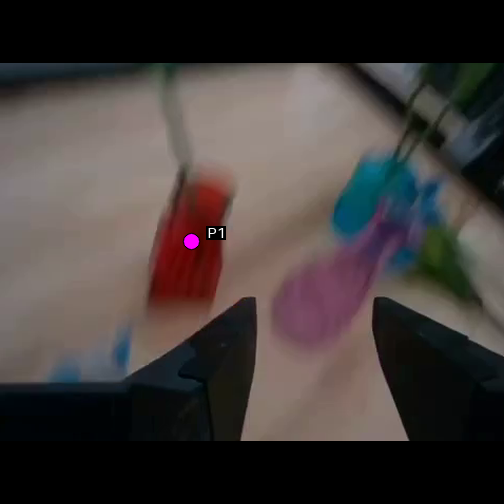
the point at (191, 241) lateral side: left
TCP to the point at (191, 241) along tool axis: 11.9 cm
